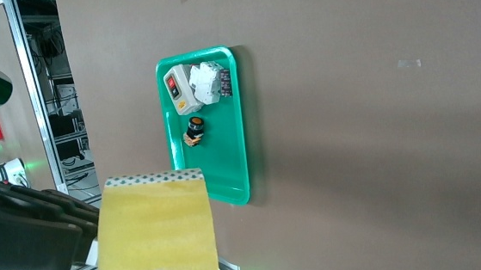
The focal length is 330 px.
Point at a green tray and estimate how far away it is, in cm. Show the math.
Location: (219, 155)
Edges: (194, 52), (210, 197)
Size in pixels = sqrt((210 - 194)^2 + (197 - 52)^2) = 146 px
Actual size ≈ 33.4 cm
Depth = focal length * actual size / size in pixels = 330 * 33.4 / 146 = 75.5 cm
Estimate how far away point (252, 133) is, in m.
0.69
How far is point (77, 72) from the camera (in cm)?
122.5
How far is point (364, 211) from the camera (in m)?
0.56
